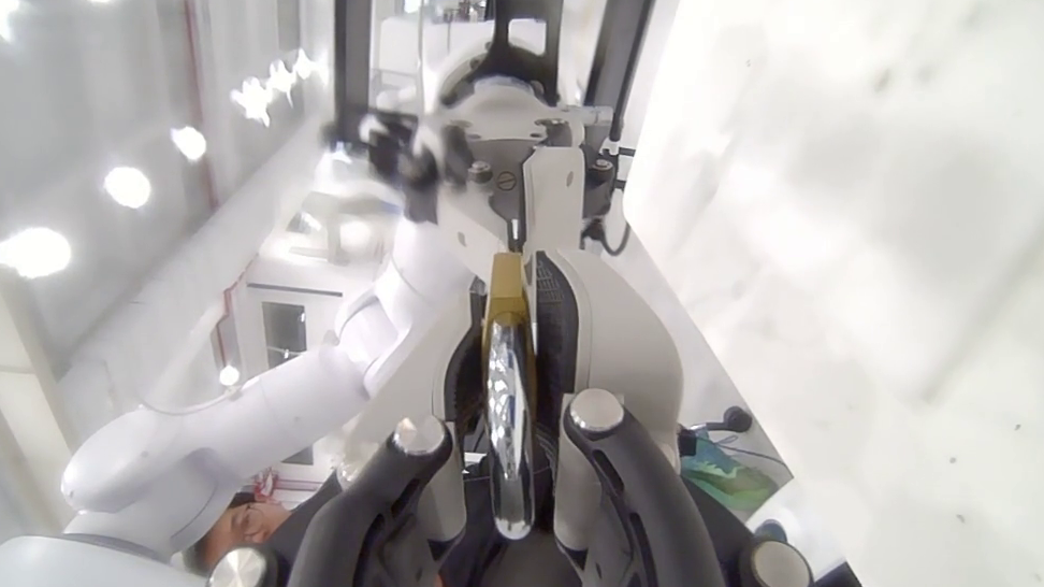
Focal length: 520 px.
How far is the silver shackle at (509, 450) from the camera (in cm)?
10.6
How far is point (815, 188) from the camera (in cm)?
28.8
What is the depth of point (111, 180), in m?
4.294
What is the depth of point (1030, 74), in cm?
17.6
